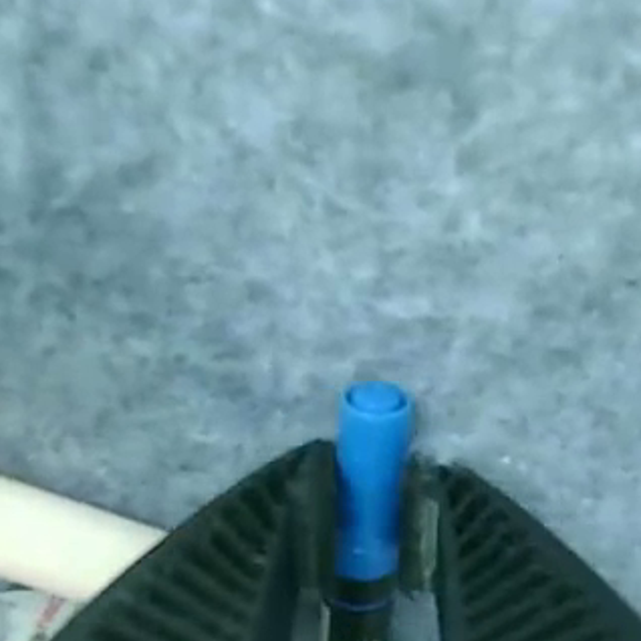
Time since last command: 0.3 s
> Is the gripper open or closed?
Closed around an object
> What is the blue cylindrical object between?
The two black gripper fingers
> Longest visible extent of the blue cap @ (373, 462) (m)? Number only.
0.026
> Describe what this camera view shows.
A black, ribbed gripper reaches in from the bottom of the view, with a blue and black cylindrical object between its fingers. Behind it is a mottled grey-blue surface. A pale, cream-coloured rod-like object is partly visible at the lower left.
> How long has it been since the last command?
It has been 0.3 s since the last command.
